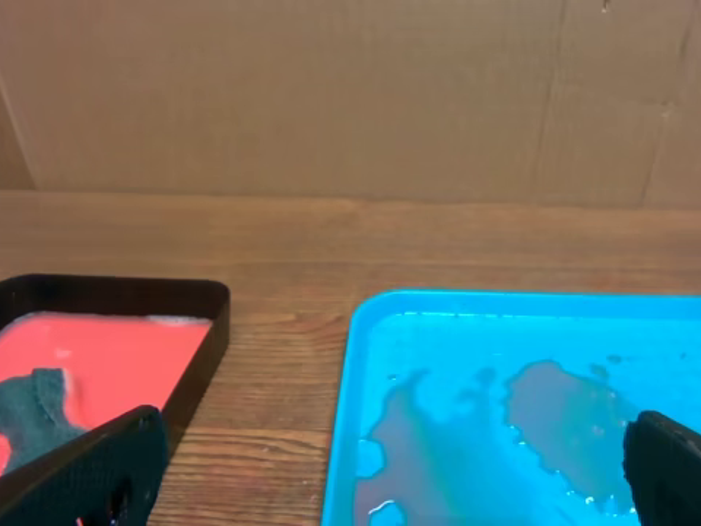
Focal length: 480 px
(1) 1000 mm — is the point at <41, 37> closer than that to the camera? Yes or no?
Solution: Yes.
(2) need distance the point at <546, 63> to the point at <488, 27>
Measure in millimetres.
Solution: About 80 mm.
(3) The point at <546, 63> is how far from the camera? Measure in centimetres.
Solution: About 52.4 cm.
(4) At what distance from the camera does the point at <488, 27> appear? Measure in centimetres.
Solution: About 51.5 cm.
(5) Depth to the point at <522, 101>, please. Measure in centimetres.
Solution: About 54.7 cm.
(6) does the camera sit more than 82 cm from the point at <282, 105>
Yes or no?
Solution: No.
